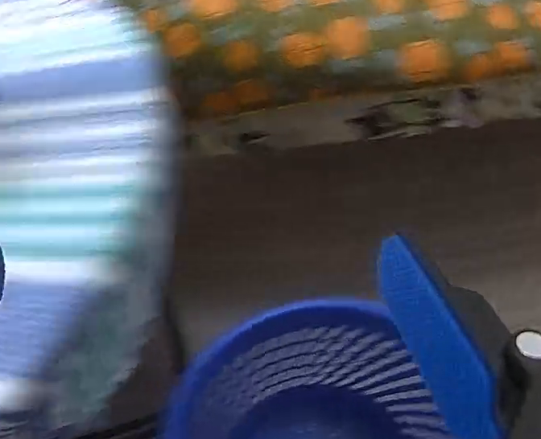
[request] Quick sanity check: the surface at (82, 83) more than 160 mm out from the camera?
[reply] Yep.
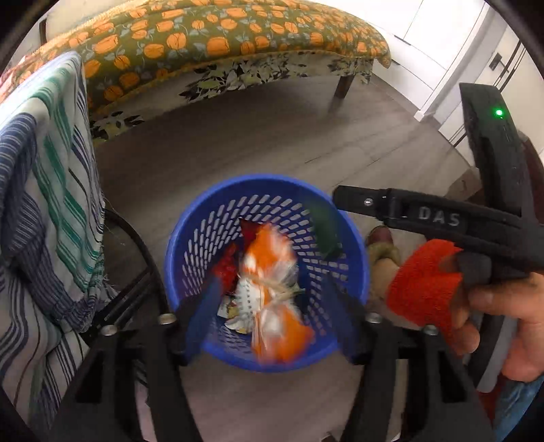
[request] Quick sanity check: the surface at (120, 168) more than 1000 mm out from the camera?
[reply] Nope.
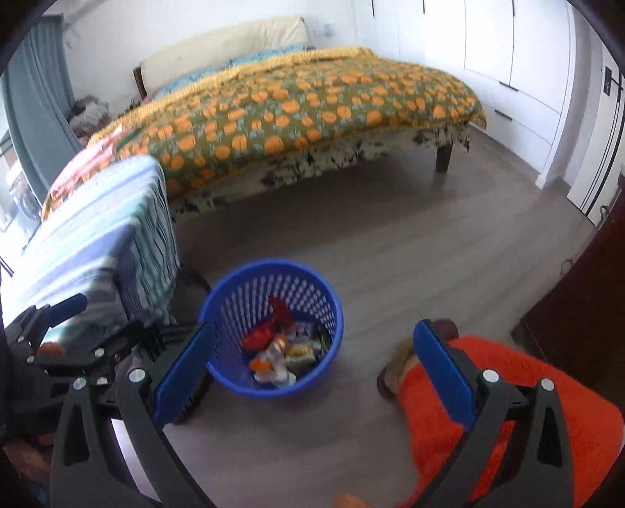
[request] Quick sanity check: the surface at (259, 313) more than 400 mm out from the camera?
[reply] Yep.
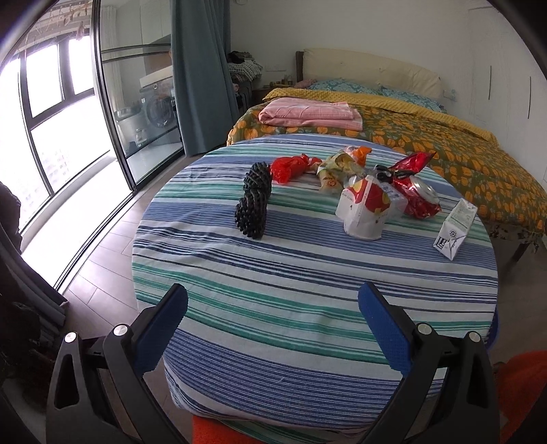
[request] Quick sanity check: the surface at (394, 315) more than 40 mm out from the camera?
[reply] Yep.
